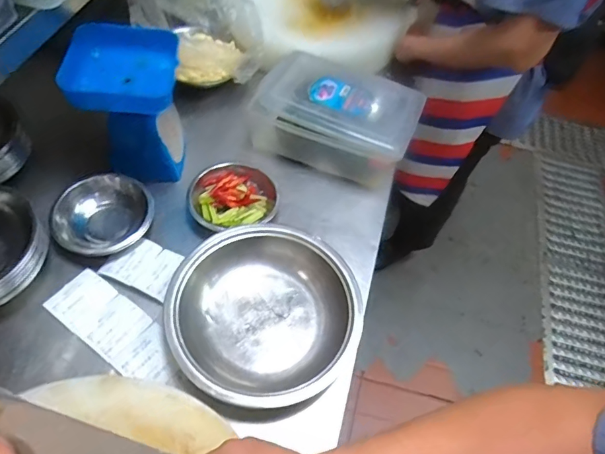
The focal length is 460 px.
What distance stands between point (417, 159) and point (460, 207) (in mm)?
702

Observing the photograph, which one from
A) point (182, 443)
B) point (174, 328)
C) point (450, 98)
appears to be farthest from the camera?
point (450, 98)

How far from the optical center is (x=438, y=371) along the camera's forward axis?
4.563 feet

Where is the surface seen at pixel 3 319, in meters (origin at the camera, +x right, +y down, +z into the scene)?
(-0.415, 0.129, 0.636)

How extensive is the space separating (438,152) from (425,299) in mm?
624

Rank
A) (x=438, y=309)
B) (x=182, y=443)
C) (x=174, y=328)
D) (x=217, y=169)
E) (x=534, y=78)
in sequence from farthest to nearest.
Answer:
1. (x=438, y=309)
2. (x=534, y=78)
3. (x=217, y=169)
4. (x=174, y=328)
5. (x=182, y=443)

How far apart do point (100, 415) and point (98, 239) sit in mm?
311

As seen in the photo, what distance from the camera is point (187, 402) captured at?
0.506 metres

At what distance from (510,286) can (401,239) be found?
1.439 ft

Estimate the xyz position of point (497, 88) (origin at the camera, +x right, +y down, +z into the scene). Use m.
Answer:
(0.392, -0.279, 0.918)

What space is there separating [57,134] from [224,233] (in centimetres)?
35.6

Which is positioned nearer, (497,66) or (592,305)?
(497,66)

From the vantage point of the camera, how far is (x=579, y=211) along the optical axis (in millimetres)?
1825

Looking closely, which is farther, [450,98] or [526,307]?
[526,307]

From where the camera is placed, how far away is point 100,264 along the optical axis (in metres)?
0.695

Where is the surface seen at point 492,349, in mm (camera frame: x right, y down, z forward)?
(605, 390, 1456)

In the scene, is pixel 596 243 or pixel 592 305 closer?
pixel 592 305

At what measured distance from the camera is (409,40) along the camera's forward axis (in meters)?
1.011

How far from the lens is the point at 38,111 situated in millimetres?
749

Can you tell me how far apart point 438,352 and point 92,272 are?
1095mm

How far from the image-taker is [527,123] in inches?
38.13

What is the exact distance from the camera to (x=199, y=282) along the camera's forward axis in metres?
0.642

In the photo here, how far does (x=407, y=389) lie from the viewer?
53.49 inches
